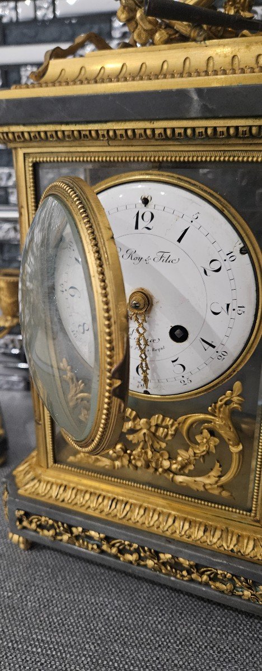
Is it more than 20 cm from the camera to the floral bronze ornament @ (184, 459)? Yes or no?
yes
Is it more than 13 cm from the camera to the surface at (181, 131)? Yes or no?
yes
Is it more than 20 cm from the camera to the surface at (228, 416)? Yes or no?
yes
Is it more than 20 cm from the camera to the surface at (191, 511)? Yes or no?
yes
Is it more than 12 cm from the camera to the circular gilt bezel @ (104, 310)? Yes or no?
yes
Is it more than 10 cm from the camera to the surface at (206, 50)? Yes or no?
yes
